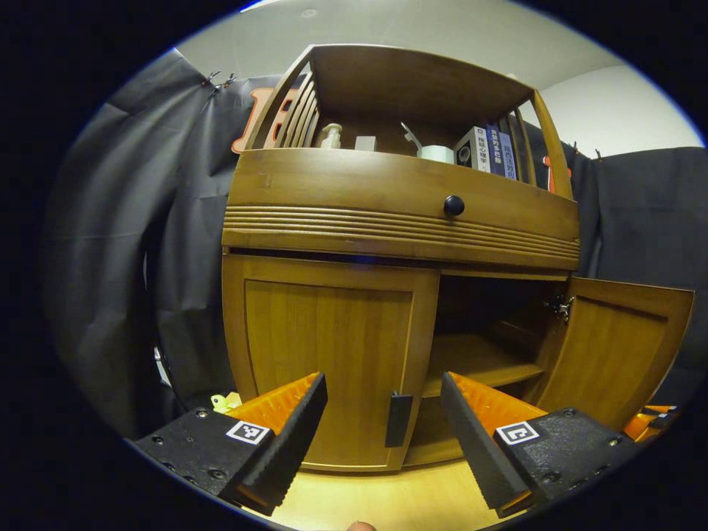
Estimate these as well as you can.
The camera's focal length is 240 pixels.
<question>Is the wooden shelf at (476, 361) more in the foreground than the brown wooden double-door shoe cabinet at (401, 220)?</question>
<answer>no</answer>
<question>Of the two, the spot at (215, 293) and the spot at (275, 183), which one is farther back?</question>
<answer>the spot at (215, 293)</answer>
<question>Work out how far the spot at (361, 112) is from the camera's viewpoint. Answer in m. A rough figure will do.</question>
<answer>0.61 m</answer>
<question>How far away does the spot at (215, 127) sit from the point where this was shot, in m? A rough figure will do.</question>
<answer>0.60 m</answer>
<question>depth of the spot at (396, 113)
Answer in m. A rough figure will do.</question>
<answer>0.59 m</answer>
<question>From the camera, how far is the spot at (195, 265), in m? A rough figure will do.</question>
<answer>0.58 m</answer>
